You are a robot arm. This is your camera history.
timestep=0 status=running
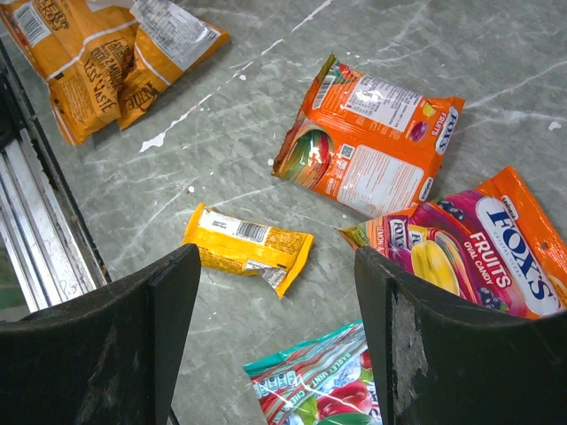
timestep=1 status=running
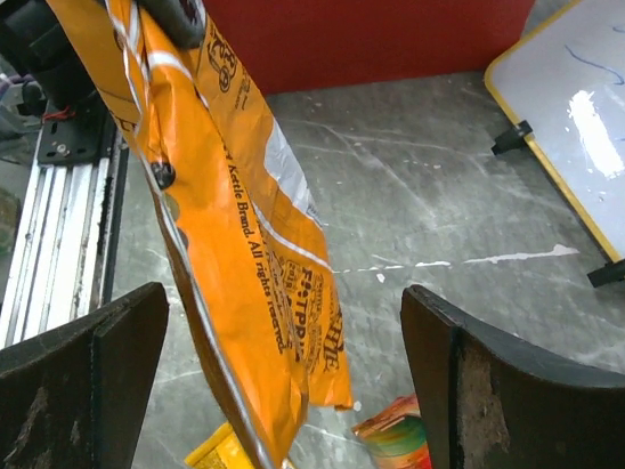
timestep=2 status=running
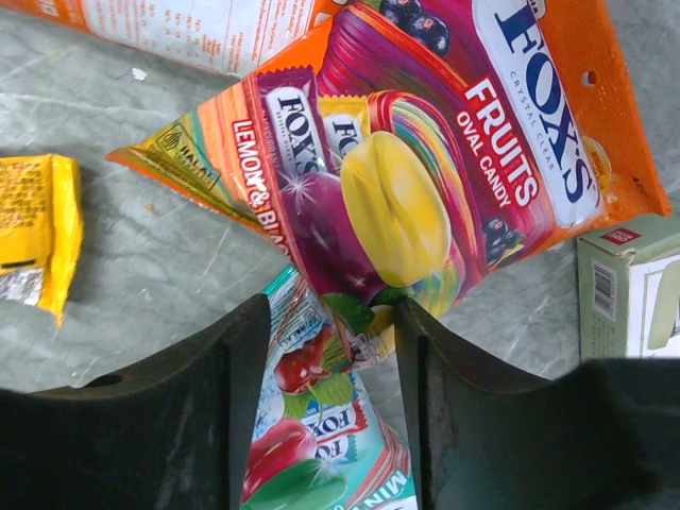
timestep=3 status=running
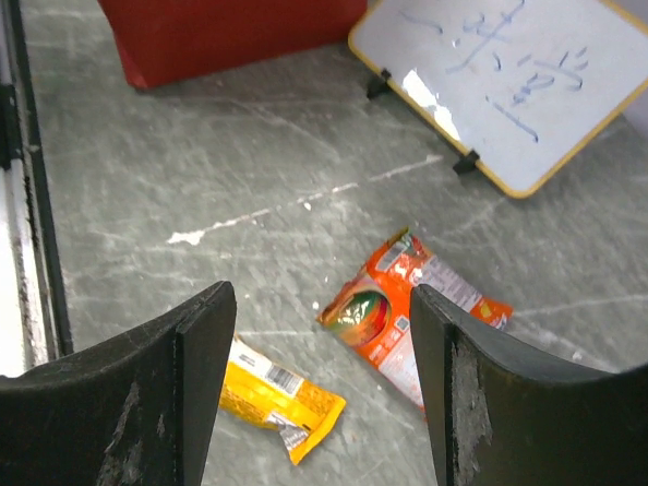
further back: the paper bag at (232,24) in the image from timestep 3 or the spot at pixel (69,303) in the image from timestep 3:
The paper bag at (232,24) in the image from timestep 3.
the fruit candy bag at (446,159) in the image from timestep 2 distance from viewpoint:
5.3 inches.
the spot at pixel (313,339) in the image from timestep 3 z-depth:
16.3 inches.
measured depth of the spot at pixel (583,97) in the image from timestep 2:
6.3 inches.
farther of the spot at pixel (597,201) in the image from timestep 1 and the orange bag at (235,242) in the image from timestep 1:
The spot at pixel (597,201) in the image from timestep 1.
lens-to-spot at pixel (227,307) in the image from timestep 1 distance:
3.7 inches.
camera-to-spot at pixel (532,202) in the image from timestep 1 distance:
16.7 inches.
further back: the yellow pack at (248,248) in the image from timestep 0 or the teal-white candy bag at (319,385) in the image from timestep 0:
The yellow pack.
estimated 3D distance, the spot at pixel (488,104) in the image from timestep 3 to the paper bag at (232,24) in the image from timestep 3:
11.9 inches.
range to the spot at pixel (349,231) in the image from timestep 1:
16.9 inches.
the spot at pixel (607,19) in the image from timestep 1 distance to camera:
15.6 inches.
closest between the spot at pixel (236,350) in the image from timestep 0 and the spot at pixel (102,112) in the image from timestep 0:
The spot at pixel (236,350) in the image from timestep 0.
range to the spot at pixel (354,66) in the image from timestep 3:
22.2 inches.
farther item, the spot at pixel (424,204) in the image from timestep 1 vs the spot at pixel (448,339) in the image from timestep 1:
The spot at pixel (424,204) in the image from timestep 1.
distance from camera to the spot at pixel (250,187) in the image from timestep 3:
18.9 inches.
